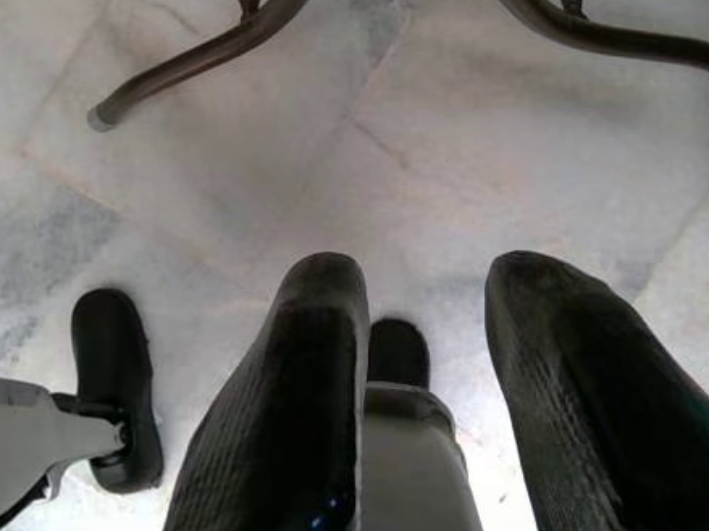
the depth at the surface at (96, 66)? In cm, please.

66.5

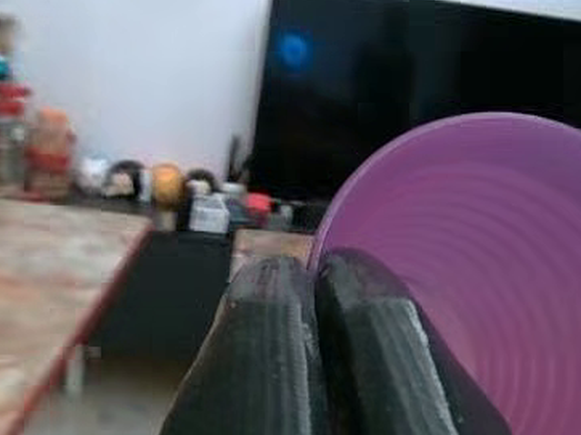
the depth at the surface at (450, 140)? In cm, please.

12.6

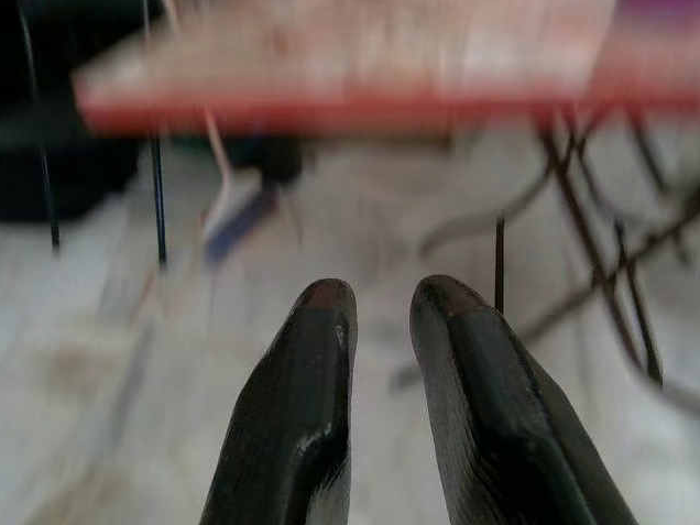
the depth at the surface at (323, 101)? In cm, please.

24.9

